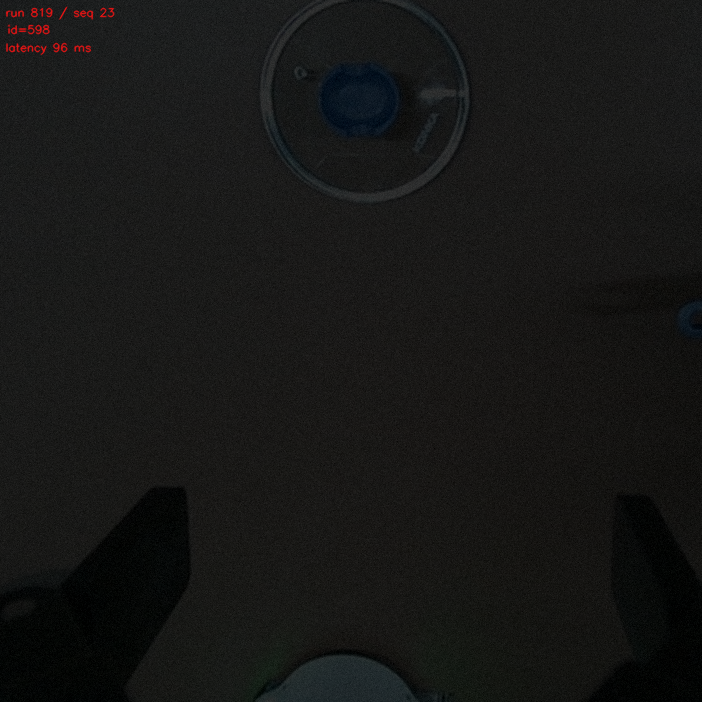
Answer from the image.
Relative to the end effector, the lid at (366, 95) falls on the left.
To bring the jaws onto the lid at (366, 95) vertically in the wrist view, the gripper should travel 15.5cm up.
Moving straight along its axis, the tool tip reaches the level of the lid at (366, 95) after 40.1cm.
